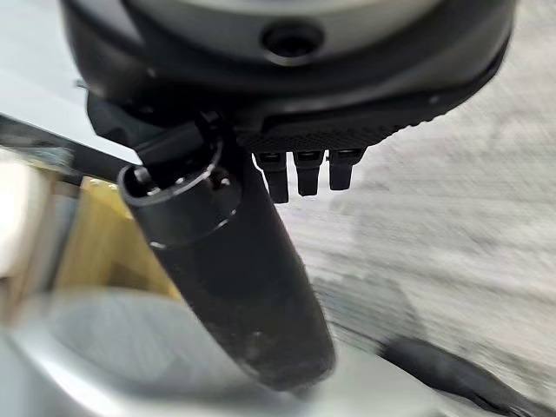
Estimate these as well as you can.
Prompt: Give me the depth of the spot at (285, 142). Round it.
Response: 3 inches

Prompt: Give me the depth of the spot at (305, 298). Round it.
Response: 3 inches

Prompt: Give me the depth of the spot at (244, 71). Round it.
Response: 2 inches

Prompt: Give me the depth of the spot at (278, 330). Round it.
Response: 3 inches

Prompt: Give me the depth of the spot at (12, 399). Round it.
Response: 4 inches

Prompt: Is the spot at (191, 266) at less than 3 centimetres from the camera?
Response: no

